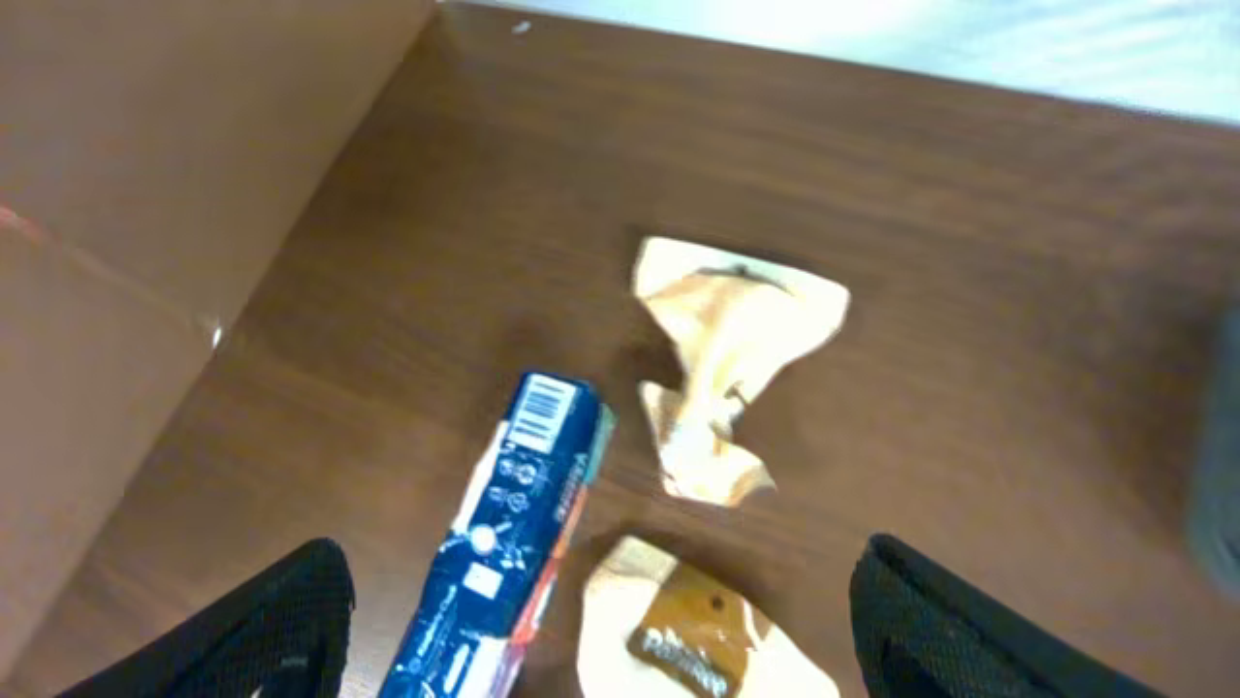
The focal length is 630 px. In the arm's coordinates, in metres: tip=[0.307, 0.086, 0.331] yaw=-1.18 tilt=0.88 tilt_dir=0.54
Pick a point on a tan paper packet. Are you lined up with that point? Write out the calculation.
Tan paper packet: at (679, 640)
Going straight down, the gripper lands at: (709, 612)
Error right in the picture ~ -0.019 m
Error up in the picture ~ -0.016 m
Picture right, in the arm's axes = (cos(yaw), sin(yaw)) = (cos(-1.18), sin(-1.18)) = (0.381, -0.925)
Picture up, in the arm's axes = (-sin(yaw), cos(yaw)) = (0.925, 0.381)
Move = error right * picture right + error up * picture up = -0.019 * (0.381, -0.925) + (-0.016) * (0.925, 0.381) = (-0.022, 0.011) m
Goal = tip + move = (0.307, 0.086) + (-0.022, 0.011) = (0.285, 0.097) m
Distance to move = sqrt((-0.022)**2 + 0.011**2) = 0.025 m
Lined up (within 0.02 m)? 0.025 >= 0.02, so no
